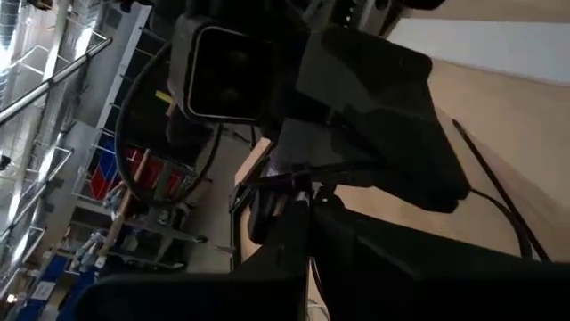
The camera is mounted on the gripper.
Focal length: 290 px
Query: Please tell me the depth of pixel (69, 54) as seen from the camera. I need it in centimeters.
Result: Around 426.9 cm.
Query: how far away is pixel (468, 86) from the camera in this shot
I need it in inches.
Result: It's about 12.5 in away.
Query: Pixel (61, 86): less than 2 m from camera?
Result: no
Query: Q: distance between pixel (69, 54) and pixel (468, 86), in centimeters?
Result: It's about 546.4 cm.
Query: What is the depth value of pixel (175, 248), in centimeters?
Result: 377.4 cm from the camera.
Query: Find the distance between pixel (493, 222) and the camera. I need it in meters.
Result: Around 0.243 m.
